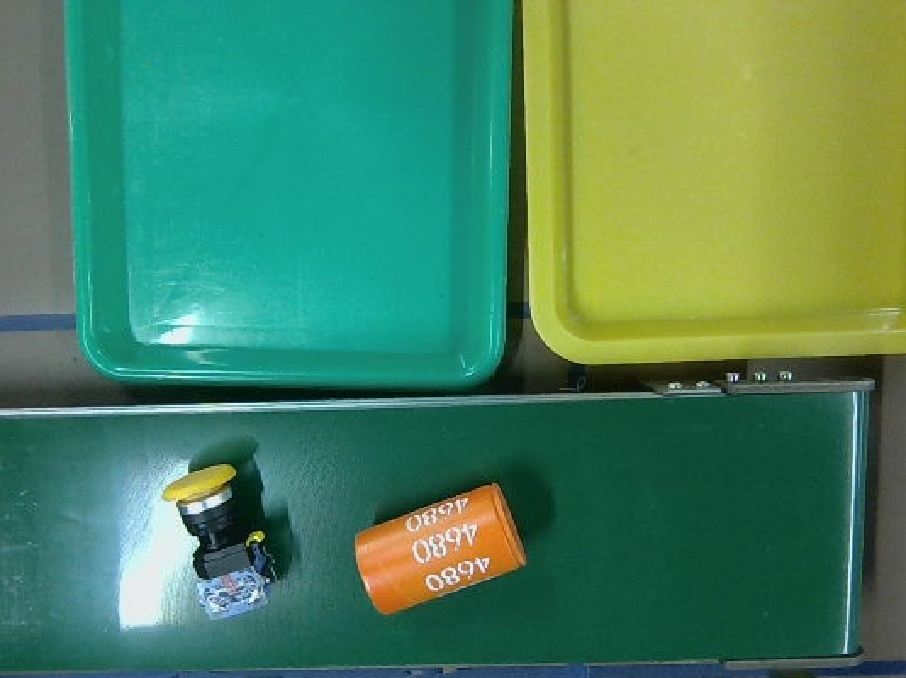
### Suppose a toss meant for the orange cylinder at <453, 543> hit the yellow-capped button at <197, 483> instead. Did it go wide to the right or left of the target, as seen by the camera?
left

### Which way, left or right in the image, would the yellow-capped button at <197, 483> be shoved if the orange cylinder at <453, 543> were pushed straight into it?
left

